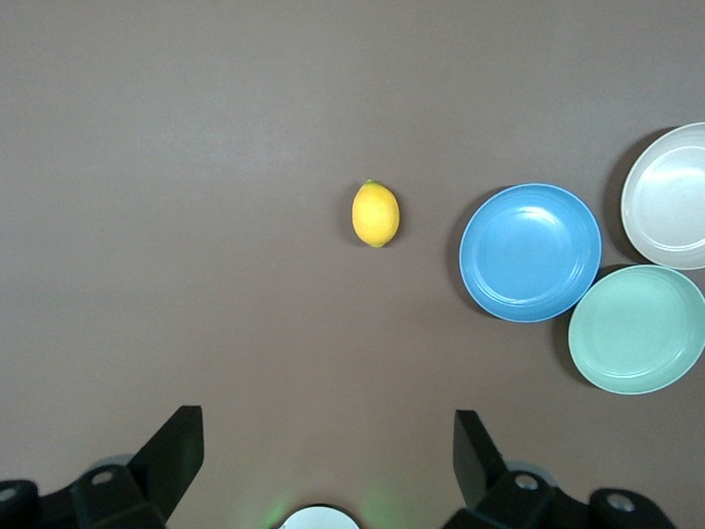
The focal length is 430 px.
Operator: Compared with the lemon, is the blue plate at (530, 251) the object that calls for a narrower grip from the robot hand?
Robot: no
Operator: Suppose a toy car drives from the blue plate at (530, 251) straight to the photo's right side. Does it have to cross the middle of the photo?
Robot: no
